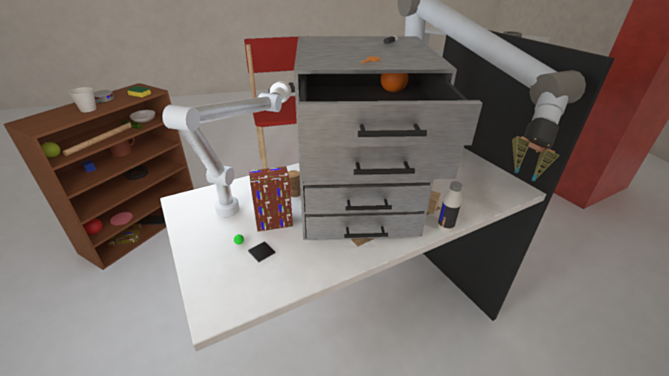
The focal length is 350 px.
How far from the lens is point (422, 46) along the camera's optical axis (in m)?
0.861

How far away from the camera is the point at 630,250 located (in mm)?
1873

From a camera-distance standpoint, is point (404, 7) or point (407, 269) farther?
point (407, 269)

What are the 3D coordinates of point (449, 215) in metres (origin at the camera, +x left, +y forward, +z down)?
(-0.311, 0.936, 0.073)

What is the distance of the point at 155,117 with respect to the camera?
1813mm

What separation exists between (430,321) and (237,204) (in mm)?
1002

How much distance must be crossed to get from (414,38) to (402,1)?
0.244 metres

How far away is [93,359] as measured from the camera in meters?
1.346

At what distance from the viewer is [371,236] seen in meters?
0.883

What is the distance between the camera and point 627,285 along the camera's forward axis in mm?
1676

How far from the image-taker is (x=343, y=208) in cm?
87.2

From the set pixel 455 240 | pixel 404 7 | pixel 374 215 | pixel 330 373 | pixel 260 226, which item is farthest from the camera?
pixel 455 240

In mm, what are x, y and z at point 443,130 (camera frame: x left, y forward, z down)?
(-189, 599, -100)

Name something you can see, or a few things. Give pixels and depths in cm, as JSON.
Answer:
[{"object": "tile", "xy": [261, 251], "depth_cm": 89.2}, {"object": "box", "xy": [271, 198], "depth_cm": 91.2}, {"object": "bottle", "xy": [450, 207], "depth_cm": 92.3}, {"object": "cylinder", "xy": [294, 183], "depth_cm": 106.8}]

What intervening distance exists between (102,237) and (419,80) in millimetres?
1646

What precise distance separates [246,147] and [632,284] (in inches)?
99.99

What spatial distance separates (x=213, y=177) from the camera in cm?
94.5

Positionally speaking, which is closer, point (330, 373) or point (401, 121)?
point (401, 121)
